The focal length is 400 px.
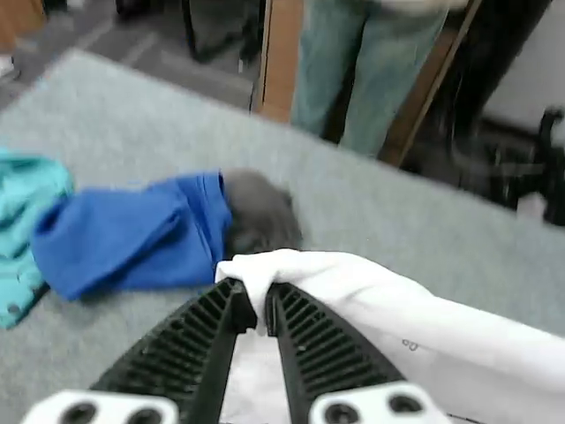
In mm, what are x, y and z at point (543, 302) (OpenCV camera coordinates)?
(321, 113, 478)

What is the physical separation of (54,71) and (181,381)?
693 millimetres

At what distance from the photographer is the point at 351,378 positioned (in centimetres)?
8.3

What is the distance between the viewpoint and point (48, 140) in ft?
1.799

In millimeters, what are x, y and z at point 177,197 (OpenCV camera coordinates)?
(-103, -11, 434)

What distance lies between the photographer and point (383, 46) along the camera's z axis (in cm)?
85.4

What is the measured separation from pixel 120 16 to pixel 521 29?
1.677m

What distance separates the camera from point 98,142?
1.827 feet

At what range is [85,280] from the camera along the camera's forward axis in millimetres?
394

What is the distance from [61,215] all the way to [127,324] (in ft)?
0.438

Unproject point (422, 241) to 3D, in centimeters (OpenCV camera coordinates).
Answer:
(19.0, 4.3, 51.4)

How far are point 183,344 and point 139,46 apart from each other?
1.958 metres

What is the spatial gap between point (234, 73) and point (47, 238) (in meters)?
1.504

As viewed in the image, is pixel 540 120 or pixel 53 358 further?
pixel 540 120

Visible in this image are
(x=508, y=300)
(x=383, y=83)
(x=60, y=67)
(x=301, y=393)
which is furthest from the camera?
(x=383, y=83)

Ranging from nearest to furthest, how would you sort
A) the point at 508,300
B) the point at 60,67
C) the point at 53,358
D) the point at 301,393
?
1. the point at 301,393
2. the point at 53,358
3. the point at 508,300
4. the point at 60,67

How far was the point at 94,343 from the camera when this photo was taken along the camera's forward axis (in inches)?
15.47

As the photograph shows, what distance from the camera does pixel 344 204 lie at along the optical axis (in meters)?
0.538

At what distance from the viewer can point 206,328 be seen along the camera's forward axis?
0.329ft

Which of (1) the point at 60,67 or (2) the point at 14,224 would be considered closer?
(2) the point at 14,224

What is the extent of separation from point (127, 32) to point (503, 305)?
6.262ft

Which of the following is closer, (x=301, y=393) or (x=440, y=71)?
(x=301, y=393)

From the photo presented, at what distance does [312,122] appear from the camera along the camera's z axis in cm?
111.2
